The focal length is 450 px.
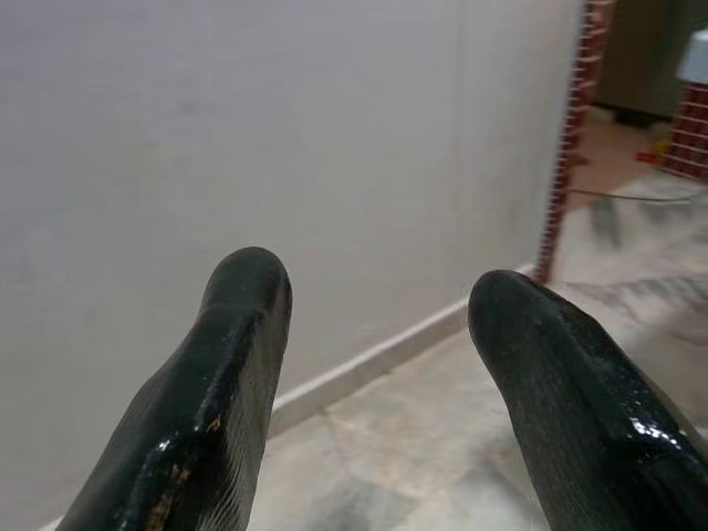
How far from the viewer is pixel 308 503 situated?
2.815ft

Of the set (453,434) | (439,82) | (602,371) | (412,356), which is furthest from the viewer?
(412,356)

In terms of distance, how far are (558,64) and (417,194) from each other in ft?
1.33

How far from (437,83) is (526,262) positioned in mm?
605

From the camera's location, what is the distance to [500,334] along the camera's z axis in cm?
9.3

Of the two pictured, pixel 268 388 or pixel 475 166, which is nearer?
pixel 268 388

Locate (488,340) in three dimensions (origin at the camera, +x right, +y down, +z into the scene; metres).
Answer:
(0.029, 0.017, 0.099)

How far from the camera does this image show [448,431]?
0.94m

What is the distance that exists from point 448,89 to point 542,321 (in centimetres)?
82.0

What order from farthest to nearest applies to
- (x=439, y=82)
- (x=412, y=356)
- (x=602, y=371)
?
(x=412, y=356), (x=439, y=82), (x=602, y=371)

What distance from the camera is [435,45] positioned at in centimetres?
77.6

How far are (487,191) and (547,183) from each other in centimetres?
20.9

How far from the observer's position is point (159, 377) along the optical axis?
0.06 meters

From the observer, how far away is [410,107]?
2.620 feet

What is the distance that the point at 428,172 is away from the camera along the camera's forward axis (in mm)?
870

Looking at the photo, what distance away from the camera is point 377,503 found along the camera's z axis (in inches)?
33.36

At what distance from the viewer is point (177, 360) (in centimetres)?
6.4

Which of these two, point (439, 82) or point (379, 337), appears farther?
point (379, 337)

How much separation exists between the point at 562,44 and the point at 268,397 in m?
1.04

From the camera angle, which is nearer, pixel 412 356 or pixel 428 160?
pixel 428 160

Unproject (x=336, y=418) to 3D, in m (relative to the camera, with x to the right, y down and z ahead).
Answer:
(-0.045, 0.340, 0.994)

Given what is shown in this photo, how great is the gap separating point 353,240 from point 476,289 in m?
0.74

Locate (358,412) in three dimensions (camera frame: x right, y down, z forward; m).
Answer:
(0.004, 0.328, 1.002)
